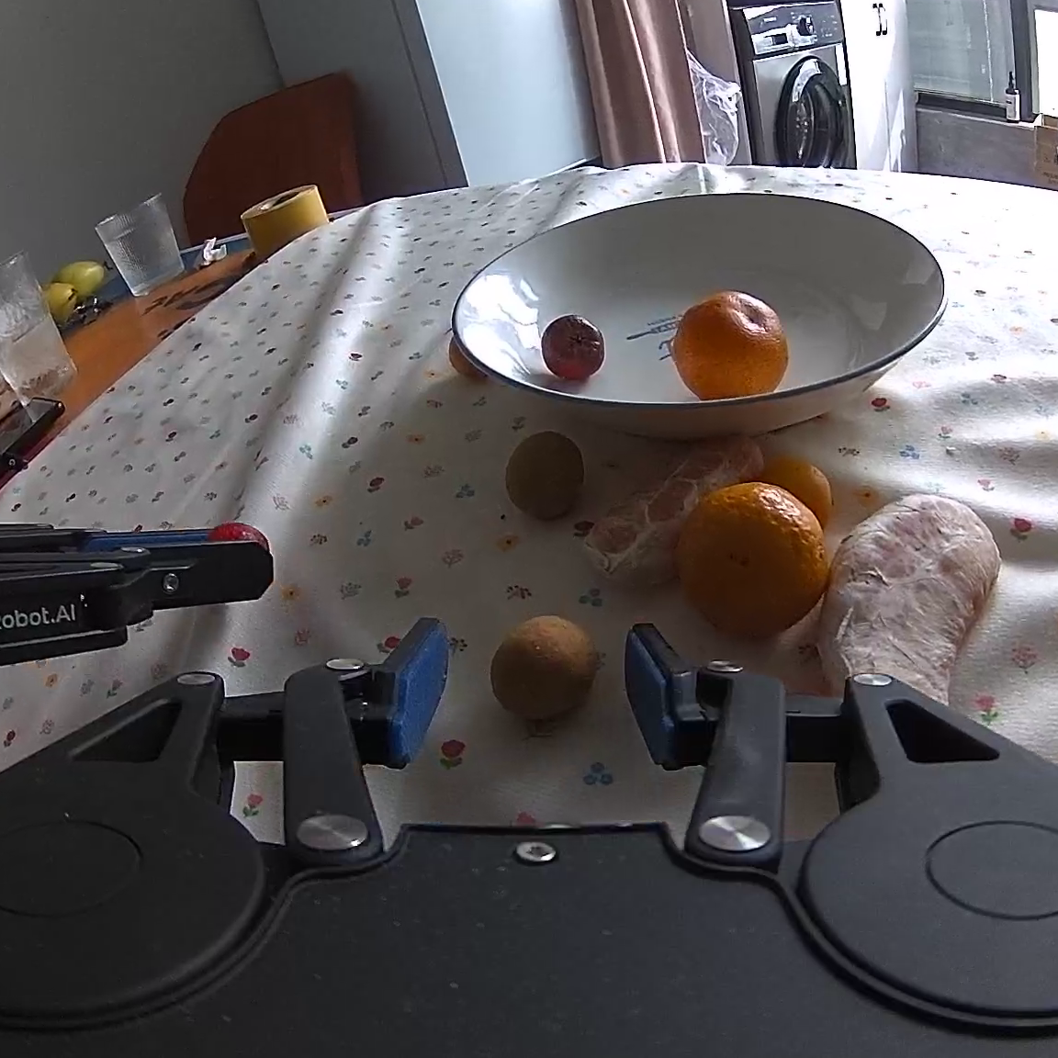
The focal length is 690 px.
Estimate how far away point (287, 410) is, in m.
0.31
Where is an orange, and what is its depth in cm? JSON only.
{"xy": [731, 343], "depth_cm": 22.5}
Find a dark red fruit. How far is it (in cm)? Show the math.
Pixel: (572, 346)
Edges: (573, 315), (573, 380)
Apparent size = 380 - 315 = 65 px
Actual size: about 2.7 cm
Distance = focal length * actual size / apparent size = 690 * 2.7 / 65 = 28.7 cm
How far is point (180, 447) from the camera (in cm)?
34.0
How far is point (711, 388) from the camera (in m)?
0.23
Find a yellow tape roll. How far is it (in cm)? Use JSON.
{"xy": [284, 219], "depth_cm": 58.2}
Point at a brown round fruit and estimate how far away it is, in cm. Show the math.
Pixel: (544, 666)
Edges: (518, 718), (568, 620)
Apparent size = sqrt((568 - 518)^2 + (718 - 620)^2) = 110 px
Actual size: about 2.8 cm
Distance = focal length * actual size / apparent size = 690 * 2.8 / 110 = 17.6 cm
